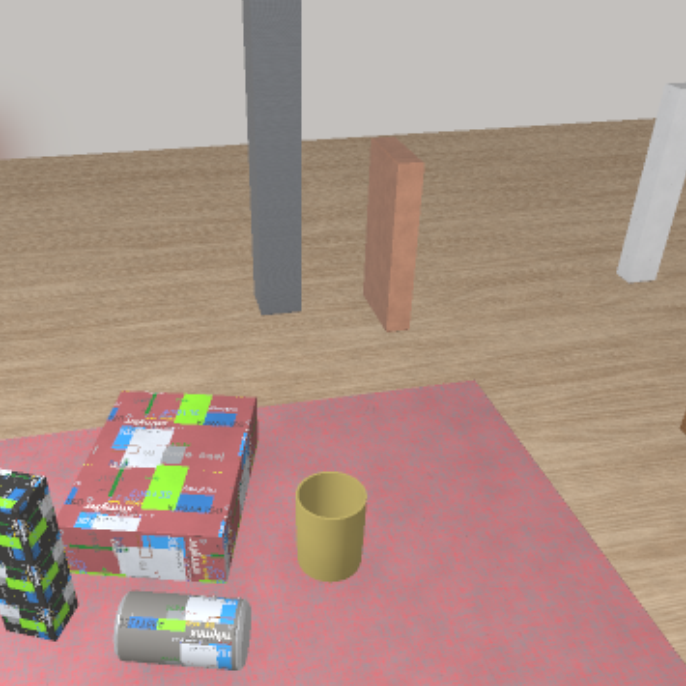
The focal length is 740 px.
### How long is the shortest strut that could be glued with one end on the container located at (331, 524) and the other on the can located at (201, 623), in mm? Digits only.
92

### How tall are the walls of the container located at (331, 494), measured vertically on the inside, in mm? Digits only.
93

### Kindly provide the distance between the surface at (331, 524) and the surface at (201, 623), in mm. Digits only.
162

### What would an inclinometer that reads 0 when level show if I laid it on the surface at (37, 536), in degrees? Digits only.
90

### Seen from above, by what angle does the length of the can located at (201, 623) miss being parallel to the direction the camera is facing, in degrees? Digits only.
88

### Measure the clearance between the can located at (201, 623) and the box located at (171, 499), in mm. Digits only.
54

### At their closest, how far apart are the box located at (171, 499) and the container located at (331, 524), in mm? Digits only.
72

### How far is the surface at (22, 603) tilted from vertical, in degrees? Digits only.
0

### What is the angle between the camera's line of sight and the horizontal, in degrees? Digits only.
31

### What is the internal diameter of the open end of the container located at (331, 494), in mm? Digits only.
70

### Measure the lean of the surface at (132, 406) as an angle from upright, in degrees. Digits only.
90

